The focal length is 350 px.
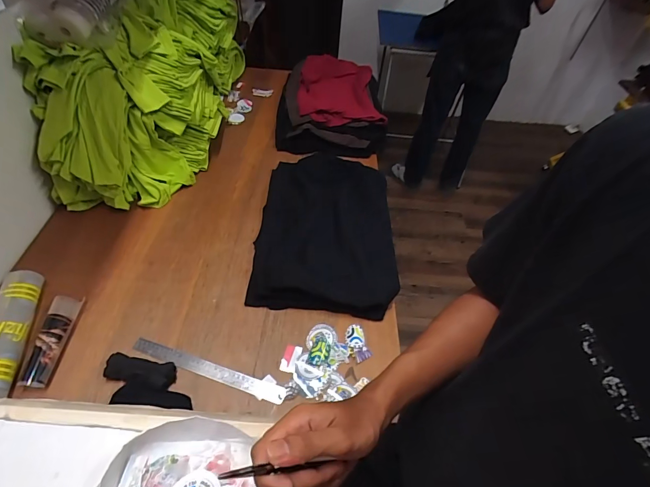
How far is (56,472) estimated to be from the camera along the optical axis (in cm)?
44.1

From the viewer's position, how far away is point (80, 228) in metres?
0.887

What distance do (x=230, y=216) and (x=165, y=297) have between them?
27.9cm

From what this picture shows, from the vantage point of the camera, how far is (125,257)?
86.3cm

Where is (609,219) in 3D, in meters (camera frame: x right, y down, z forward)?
(0.203, -0.017, 0.248)

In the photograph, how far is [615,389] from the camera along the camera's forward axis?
0.226 metres

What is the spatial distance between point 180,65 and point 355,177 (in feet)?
1.850

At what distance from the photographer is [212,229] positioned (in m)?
0.924

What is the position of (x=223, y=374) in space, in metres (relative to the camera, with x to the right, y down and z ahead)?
(-0.202, 0.261, 0.694)

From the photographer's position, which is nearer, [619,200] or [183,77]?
[619,200]

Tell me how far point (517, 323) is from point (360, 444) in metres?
0.176

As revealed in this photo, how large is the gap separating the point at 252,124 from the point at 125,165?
48.7 centimetres

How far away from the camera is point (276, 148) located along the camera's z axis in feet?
3.799

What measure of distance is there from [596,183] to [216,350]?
68.7cm

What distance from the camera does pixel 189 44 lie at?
0.952 metres

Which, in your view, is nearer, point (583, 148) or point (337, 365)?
point (583, 148)

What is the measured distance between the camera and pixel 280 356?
732 millimetres

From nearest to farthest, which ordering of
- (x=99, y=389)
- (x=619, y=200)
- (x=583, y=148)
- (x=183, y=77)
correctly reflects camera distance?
(x=619, y=200), (x=583, y=148), (x=99, y=389), (x=183, y=77)

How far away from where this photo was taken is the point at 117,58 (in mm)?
830

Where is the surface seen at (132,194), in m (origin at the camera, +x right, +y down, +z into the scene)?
(-0.527, -0.136, 0.945)

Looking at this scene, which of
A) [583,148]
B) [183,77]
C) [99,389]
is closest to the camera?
[583,148]

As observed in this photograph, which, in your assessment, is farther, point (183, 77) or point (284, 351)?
point (183, 77)

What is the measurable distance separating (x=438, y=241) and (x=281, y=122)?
127.2 cm
